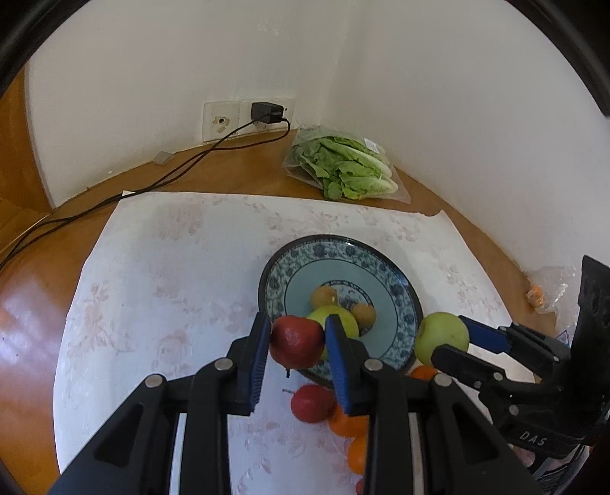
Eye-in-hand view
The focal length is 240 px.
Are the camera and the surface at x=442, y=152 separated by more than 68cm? No
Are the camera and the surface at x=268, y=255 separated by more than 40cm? No
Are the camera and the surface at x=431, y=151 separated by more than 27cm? Yes
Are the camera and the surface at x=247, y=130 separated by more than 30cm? Yes
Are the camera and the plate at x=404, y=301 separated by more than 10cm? Yes
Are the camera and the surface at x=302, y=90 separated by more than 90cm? No
